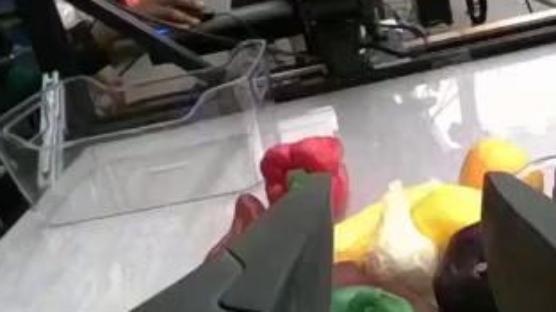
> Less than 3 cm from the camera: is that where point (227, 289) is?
No
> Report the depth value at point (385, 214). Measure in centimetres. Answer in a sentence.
Its depth is about 35.3 cm.
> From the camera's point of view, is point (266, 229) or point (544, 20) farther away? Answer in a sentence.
Point (544, 20) is the more distant one.
